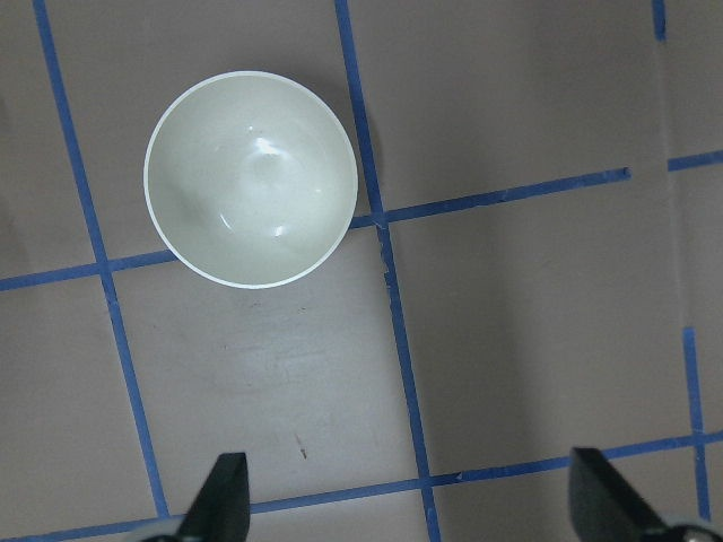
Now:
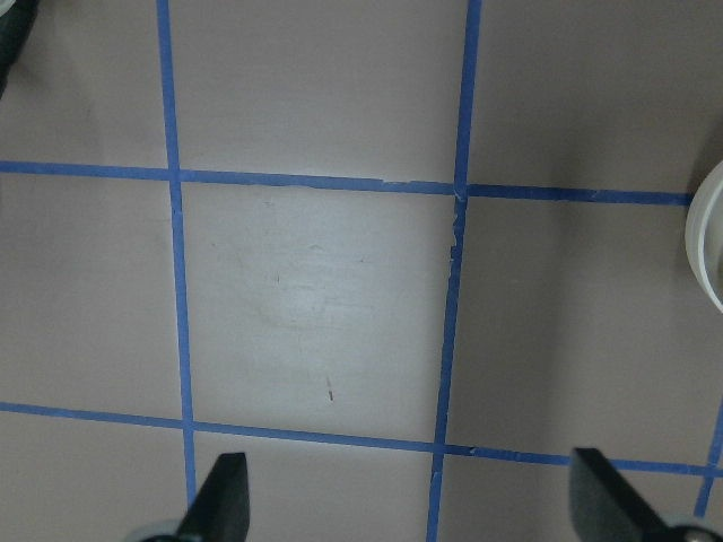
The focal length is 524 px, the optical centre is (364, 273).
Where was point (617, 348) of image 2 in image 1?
[569, 336]
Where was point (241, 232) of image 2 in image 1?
[179, 307]
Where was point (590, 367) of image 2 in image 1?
[549, 362]
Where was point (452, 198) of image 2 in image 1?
[373, 228]
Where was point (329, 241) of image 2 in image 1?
[266, 296]
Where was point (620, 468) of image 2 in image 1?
[612, 458]
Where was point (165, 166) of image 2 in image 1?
[93, 261]
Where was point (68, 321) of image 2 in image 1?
[23, 439]
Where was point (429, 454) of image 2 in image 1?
[417, 491]
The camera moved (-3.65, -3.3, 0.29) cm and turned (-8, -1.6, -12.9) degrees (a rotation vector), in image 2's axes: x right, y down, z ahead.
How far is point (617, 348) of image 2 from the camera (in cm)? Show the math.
In image 1: (569, 336)
Lens distortion: small
With the camera's turn undone = (569, 336) rotated by (8, 1.6, 12.9) degrees = (572, 309)
Shift in x = 572 - 617 = -45 px
Pixels from centre = 572 - 364 = 208 px
Depth = (focal length * move right - pixels from centre * move ahead) / shift = (524 * (-3.65) - 208 * 0.29) / (-45) = (-1912.6 - 60.32) / (-45) = -1972.92 / (-45) = 43.8 cm
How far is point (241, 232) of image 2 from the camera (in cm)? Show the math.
In image 1: (179, 307)
Lens distortion: small
With the camera's turn undone = (179, 307) rotated by (8, 1.6, 12.9) degrees = (199, 194)
Shift in x = 199 - 241 = -42 px
Pixels from centre = 199 - 364 = -165 px
Depth = (focal length * move right - pixels from centre * move ahead) / shift = (524 * (-3.65) - (-165) * 0.29) / (-42) = (-1912.6 - (-47.85)) / (-42) = -1864.75 / (-42) = 44.4 cm
